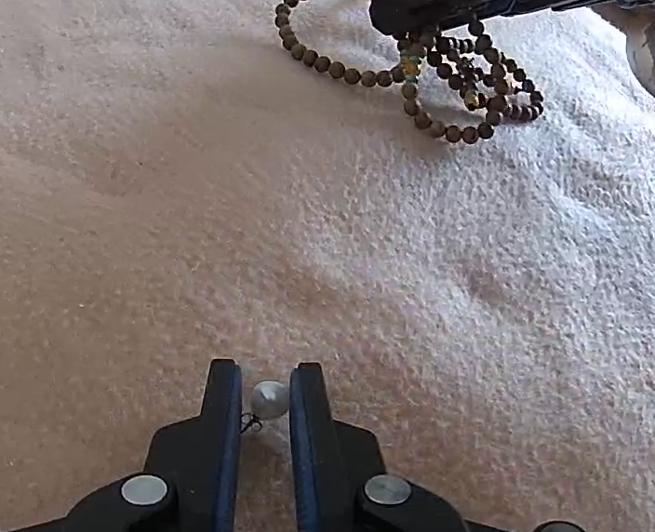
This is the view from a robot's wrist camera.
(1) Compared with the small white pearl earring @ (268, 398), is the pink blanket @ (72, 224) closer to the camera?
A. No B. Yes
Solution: A.
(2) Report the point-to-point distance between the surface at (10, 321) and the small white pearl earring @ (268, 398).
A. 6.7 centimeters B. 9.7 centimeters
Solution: A.
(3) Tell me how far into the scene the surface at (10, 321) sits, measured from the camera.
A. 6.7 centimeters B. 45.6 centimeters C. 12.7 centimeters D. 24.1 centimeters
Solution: C.
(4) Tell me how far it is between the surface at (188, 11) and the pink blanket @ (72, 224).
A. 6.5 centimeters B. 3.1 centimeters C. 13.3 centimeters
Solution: C.
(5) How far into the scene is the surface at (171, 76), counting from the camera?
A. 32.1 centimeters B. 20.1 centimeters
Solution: B.
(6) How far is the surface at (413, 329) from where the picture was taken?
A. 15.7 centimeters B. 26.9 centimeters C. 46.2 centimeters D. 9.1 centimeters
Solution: A.
